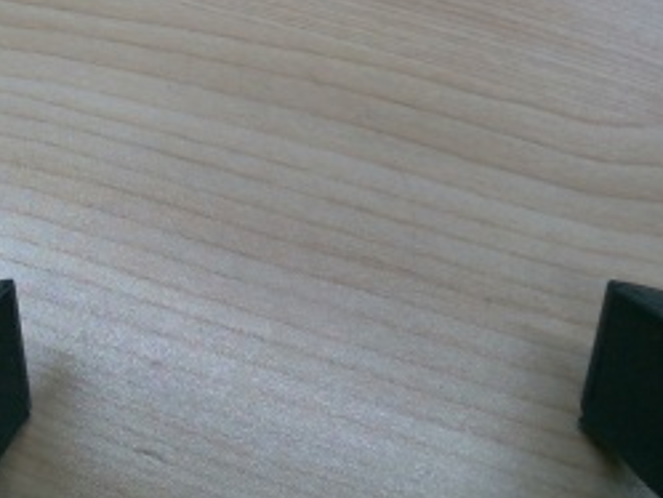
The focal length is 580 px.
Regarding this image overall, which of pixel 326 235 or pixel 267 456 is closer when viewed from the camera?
pixel 267 456

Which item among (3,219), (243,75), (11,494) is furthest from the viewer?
(243,75)

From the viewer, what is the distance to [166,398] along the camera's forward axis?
3.66 inches

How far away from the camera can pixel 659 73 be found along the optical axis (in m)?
0.140

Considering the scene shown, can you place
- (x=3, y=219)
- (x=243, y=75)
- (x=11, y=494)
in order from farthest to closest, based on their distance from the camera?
1. (x=243, y=75)
2. (x=3, y=219)
3. (x=11, y=494)

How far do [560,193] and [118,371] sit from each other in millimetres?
91

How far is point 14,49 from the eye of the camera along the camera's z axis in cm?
12.5

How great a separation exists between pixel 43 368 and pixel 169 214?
3.6cm

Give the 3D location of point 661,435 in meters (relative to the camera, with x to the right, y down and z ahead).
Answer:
(0.040, 0.023, 0.076)

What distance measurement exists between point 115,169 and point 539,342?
8.6cm

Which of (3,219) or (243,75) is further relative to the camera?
(243,75)

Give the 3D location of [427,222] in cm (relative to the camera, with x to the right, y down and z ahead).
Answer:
(1.8, -0.5, 11.5)

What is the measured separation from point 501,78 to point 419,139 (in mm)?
27

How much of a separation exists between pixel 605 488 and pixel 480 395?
0.074ft

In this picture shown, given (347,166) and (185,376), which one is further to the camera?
(347,166)

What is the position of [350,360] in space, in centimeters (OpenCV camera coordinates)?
(0.3, 1.9, 10.0)

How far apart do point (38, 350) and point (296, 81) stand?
77mm

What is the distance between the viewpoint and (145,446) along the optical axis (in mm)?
89

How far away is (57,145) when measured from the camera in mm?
114

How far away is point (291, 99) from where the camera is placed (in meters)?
0.126

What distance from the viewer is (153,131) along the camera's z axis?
11.8cm

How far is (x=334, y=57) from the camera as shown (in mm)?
133

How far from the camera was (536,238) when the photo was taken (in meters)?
0.116
